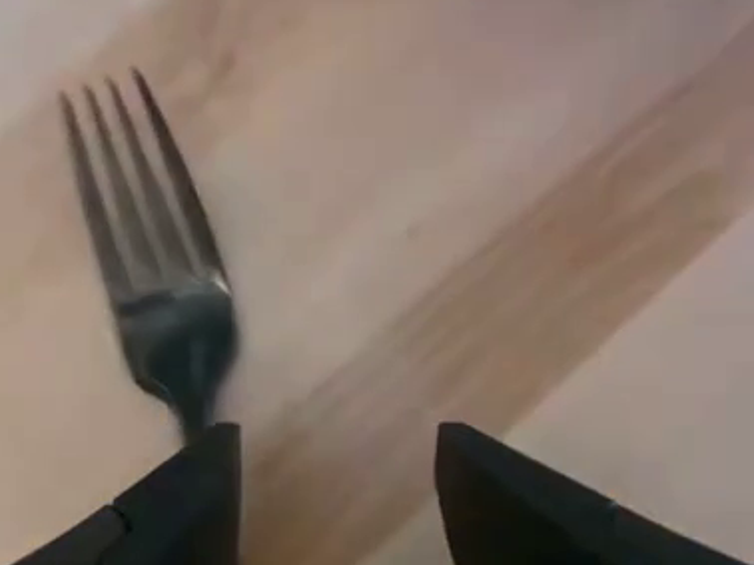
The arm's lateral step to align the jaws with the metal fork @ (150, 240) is 4.0 centimetres to the left.
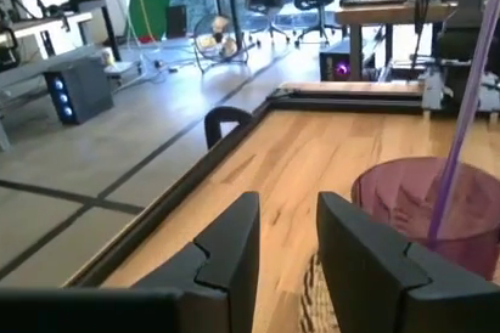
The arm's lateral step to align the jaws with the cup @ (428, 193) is 11.2 centimetres to the right.
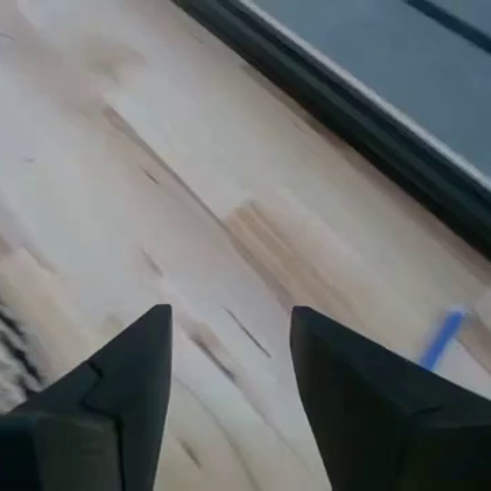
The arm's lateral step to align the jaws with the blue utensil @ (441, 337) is 10.7 centimetres to the right.
